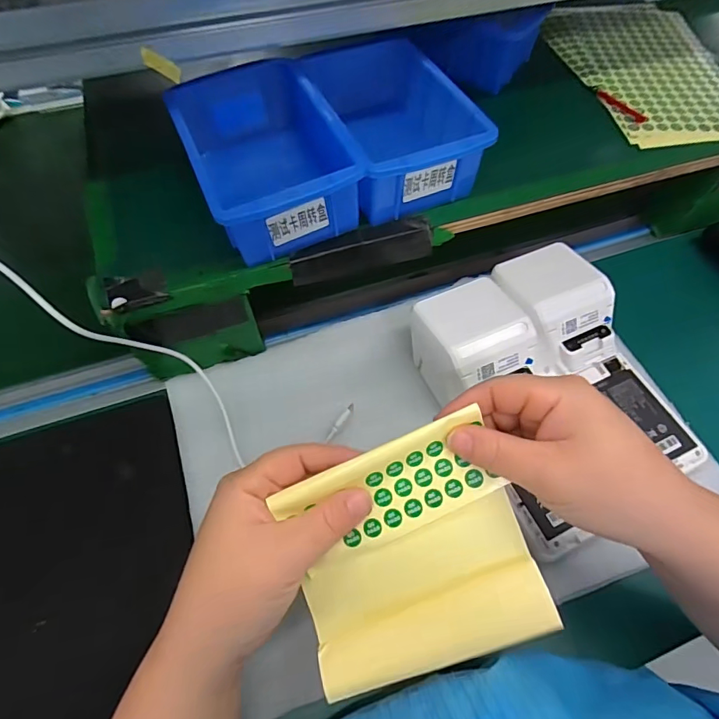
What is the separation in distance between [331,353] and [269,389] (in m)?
0.061

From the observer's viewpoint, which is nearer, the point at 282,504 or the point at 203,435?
the point at 282,504

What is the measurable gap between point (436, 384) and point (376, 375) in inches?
2.09

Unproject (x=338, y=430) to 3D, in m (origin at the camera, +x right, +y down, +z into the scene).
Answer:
(-0.016, 0.054, 0.344)

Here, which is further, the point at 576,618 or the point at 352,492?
the point at 576,618

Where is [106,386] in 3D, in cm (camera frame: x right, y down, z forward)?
(-21.6, 2.3, 39.0)

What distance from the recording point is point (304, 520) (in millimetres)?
226

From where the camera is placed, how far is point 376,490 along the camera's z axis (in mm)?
246

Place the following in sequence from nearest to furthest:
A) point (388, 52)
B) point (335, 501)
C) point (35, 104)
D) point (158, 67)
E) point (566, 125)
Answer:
point (335, 501) → point (158, 67) → point (388, 52) → point (566, 125) → point (35, 104)

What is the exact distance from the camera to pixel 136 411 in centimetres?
35.9

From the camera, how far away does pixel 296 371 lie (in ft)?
1.277

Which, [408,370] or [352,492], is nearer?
[352,492]

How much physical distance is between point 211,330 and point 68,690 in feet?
0.798

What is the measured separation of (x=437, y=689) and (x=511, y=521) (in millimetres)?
88

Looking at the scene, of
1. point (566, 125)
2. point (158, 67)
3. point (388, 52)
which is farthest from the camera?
point (566, 125)

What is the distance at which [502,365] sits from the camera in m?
0.338

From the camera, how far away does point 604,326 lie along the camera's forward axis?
36.5cm

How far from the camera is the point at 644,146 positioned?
0.379 meters

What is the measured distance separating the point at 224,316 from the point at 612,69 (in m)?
0.433

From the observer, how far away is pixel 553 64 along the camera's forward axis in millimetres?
446

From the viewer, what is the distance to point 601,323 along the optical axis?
0.363 metres

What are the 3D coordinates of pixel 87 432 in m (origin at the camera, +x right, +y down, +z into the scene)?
(-0.205, 0.055, 0.345)

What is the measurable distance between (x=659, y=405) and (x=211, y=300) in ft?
1.145
